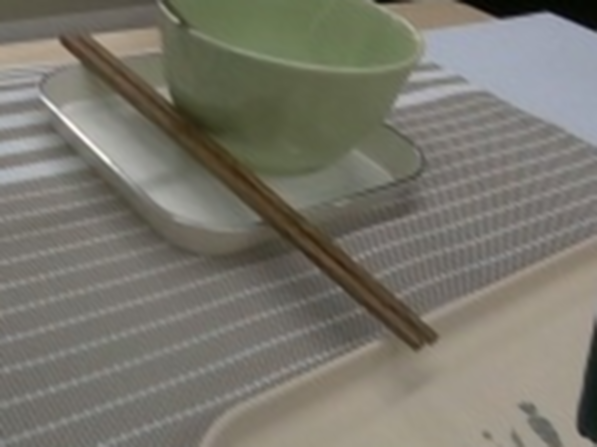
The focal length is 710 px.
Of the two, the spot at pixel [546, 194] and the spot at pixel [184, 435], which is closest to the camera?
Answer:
spot at pixel [184, 435]
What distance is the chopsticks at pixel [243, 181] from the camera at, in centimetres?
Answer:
28.8
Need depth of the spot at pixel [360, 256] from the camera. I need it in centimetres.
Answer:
30.5
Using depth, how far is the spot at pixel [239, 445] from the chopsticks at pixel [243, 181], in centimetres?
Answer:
11.8
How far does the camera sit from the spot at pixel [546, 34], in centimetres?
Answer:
63.6
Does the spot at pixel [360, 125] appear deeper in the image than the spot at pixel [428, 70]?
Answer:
No
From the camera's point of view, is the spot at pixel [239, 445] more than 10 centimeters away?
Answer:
Yes
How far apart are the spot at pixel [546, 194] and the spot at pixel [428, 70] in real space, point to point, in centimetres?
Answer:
15.2
